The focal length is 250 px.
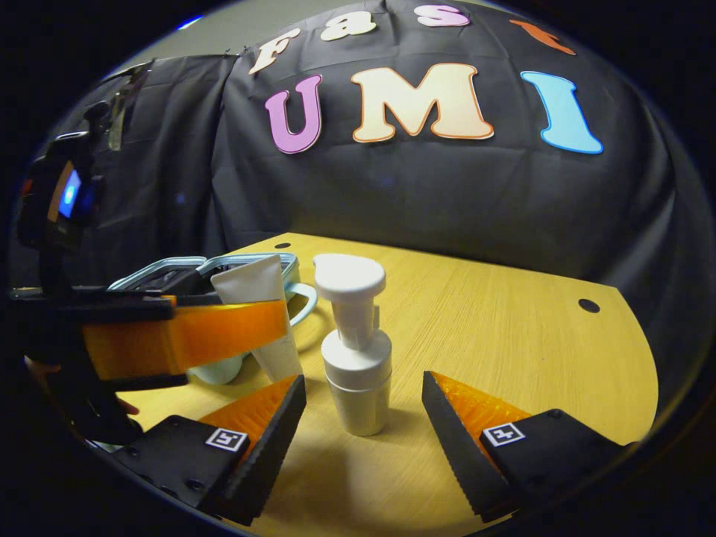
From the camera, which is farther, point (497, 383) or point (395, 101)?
point (395, 101)

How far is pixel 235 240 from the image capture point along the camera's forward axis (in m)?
1.038

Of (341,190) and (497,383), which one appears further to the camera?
(341,190)

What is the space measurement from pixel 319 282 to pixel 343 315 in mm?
24

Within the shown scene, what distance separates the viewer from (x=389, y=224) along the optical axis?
2.172ft

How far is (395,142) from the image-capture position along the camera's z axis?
0.543 meters

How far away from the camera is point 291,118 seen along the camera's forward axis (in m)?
0.652

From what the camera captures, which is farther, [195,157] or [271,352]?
[195,157]

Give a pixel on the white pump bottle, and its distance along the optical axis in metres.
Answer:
(356,350), 0.134 metres

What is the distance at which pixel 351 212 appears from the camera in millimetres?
708

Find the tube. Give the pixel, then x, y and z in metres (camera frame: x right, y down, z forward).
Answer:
(255, 285), at (-0.079, 0.014, 0.173)

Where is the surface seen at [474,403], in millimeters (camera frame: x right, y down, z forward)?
(60, 79, 95)

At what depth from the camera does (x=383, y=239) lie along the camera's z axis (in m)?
0.693

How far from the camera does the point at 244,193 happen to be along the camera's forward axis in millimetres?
905

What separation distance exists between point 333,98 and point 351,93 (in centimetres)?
6.5

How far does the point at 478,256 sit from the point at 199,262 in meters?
0.704

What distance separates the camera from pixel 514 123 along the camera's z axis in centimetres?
37.5

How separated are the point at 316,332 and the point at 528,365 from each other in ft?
1.026

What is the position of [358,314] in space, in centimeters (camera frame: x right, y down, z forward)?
(0.0, 2.6, 11.9)
